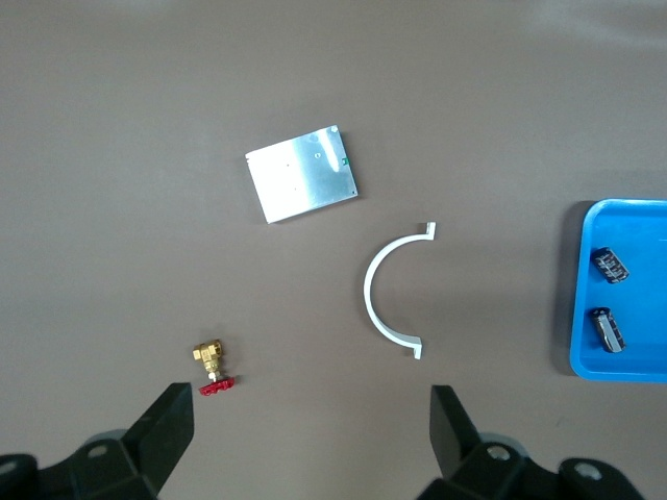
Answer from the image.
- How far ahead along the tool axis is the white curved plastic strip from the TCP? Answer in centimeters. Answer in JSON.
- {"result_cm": 41.8}
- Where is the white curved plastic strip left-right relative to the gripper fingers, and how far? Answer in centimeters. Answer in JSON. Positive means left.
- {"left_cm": -10.4}
